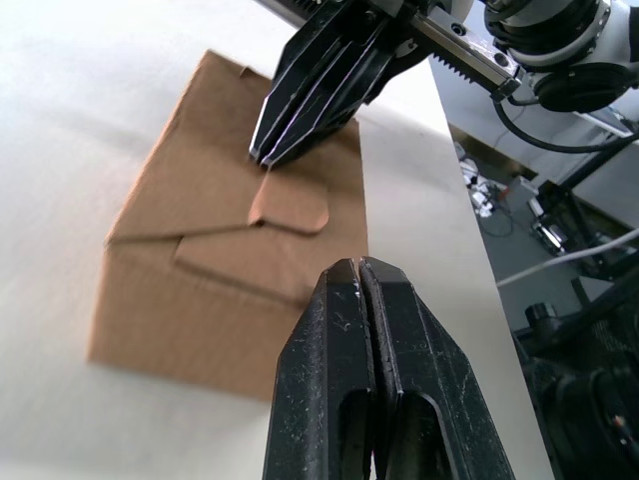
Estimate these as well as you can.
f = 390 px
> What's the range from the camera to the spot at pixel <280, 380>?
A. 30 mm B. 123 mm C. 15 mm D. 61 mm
D
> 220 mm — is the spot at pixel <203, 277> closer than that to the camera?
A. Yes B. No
A
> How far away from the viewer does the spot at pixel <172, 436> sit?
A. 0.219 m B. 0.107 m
B
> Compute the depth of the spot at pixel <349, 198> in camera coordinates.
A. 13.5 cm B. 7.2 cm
A
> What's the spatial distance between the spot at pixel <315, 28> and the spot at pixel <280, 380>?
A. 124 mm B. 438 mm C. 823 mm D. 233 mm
A
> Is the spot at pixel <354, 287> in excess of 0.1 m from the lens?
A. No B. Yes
A
